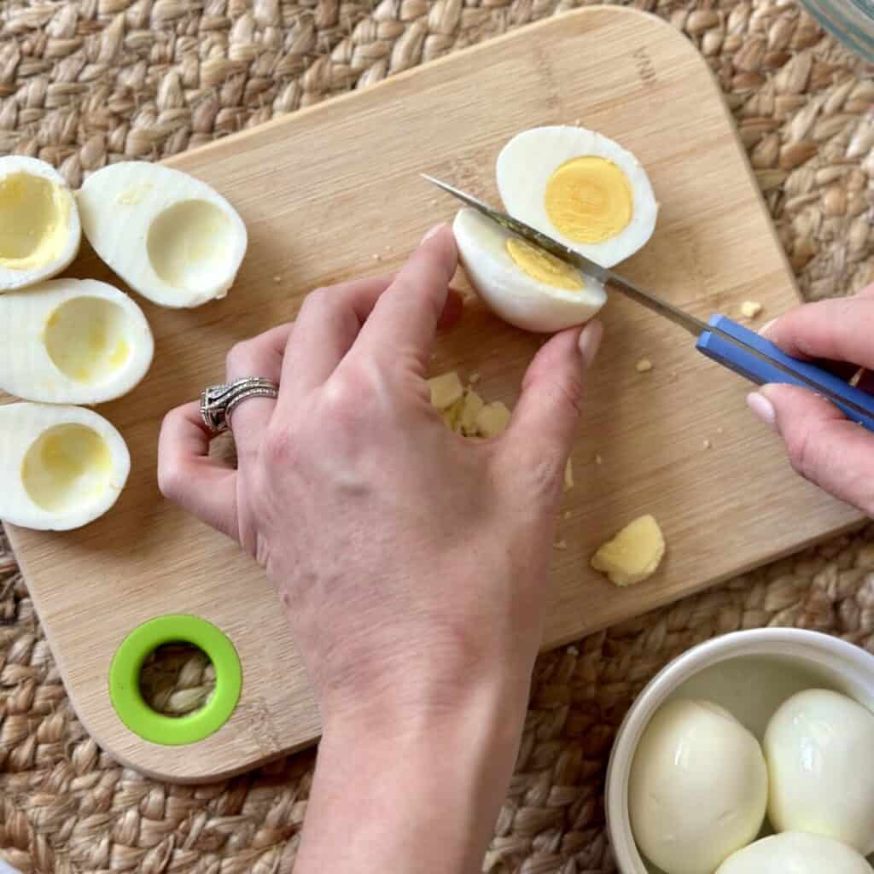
From this vantage point, how far off is the silver ring at pixel <230, 399>? -> Roughly 439 millimetres.
Estimate the distance from the camera to the surface at <332, 504>. -> Roughly 401 millimetres.
What's the z-distance of the halved boiled egg at pixel <162, 232> from the camera? -> Roughly 475 millimetres.
Tell me how far into the scene the green silicone hanging hole at pixel <202, 708> sits, measured from the camera. -> Roughly 471 millimetres.
How far apart, point to point, are the silver ring at pixel <230, 399> and the surface at <43, 550>? -> Roughly 84 millimetres.
Please tell me the depth of the surface at <855, 706> as seen from the camera. -> Roughly 442 millimetres.
Camera-to-surface at <43, 550> range? -> Roughly 472 millimetres.
Between the green silicone hanging hole at pixel <202, 708> and the halved boiled egg at pixel <162, 232>, how far is it? -> Roughly 148 millimetres.
